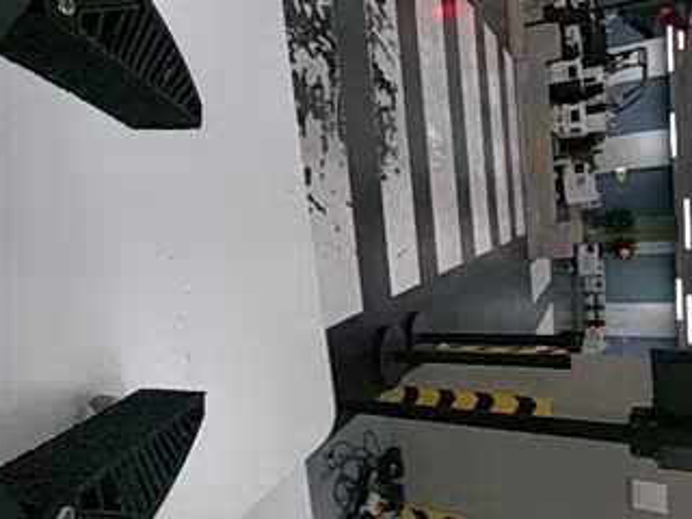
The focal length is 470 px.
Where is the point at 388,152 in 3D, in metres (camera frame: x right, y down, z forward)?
(0.232, -0.582, 2.541)

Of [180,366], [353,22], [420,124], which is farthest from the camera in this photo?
[420,124]

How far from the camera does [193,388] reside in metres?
0.434

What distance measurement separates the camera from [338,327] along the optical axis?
2047mm

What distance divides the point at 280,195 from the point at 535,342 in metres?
2.212

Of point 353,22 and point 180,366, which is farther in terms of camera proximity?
point 353,22

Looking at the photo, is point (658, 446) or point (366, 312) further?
point (366, 312)

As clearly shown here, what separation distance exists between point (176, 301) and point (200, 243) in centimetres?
5.9

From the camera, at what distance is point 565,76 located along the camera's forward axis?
7755mm

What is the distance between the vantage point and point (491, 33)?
4.767m

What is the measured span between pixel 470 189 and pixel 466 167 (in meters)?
0.197

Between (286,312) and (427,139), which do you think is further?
(427,139)

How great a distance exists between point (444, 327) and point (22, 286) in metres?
3.013

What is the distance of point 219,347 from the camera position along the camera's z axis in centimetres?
46.4

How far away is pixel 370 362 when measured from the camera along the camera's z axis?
227.8cm

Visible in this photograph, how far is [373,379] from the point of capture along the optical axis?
2300 mm

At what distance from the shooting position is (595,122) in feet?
27.259

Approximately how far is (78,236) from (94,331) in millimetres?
71

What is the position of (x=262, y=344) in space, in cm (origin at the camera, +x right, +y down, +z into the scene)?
(-8.9, 9.3, 51.6)

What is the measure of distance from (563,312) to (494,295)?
5.607 metres

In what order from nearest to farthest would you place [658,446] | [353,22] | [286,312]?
[286,312]
[658,446]
[353,22]

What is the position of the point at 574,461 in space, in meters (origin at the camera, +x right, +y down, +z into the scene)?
(0.985, 0.875, 1.954)

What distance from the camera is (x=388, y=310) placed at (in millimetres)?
2468
